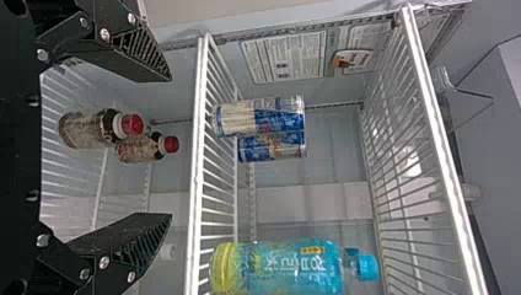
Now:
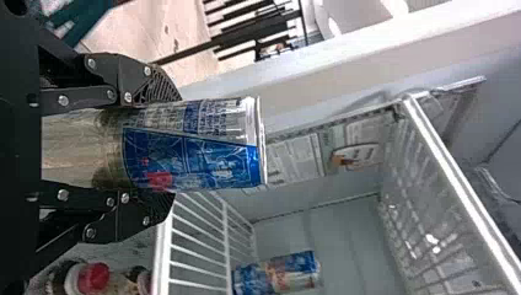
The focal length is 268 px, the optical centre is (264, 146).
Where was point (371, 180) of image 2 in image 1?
[360, 88]
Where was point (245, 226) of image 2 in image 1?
hidden
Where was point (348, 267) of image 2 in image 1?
[325, 157]
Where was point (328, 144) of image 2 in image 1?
[333, 44]
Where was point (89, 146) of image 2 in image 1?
out of view
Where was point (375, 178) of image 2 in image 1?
[363, 87]
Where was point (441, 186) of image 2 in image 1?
[411, 78]
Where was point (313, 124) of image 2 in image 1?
[326, 21]
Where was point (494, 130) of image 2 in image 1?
[468, 56]
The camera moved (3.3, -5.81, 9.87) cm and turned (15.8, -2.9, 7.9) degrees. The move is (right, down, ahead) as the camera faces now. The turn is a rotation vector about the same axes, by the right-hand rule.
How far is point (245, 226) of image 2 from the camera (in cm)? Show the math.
Same point in image 1: hidden, so can't triangulate
Estimated depth ≈ 55.7 cm
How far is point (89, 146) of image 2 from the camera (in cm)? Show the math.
Same point in image 1: out of view, so can't triangulate
Estimated depth ≈ 14.0 cm
